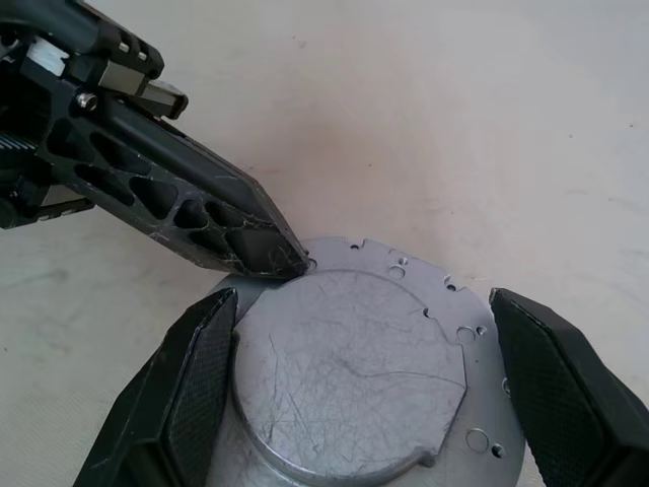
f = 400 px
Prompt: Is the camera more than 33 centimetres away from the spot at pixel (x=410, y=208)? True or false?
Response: false

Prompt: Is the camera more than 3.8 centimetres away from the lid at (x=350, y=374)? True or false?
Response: true

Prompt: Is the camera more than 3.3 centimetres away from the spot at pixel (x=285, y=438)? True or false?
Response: true

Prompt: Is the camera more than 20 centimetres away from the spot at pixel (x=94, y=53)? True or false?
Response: false

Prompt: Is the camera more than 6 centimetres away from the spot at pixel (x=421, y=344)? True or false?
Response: true

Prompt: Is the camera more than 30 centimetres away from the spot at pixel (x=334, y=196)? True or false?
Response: false

